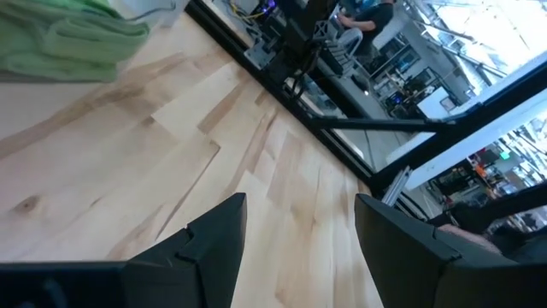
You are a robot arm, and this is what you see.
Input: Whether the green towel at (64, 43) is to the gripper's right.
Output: no
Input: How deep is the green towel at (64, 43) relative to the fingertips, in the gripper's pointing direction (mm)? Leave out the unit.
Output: 139
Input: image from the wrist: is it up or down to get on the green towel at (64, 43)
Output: up
